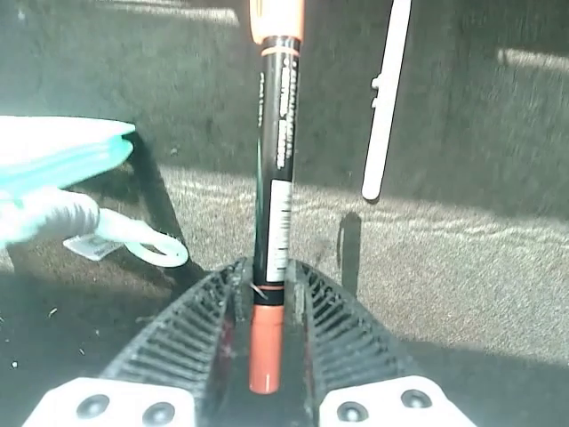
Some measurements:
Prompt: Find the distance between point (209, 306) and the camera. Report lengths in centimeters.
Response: 11.2 cm

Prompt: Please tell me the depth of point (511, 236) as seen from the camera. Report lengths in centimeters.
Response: 28.4 cm

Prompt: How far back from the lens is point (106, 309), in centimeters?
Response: 28.4 cm

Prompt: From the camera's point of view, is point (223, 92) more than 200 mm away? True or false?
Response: True

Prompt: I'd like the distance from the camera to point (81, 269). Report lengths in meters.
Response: 0.284 m

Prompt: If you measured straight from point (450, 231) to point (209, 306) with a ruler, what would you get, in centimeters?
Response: 21.8 cm

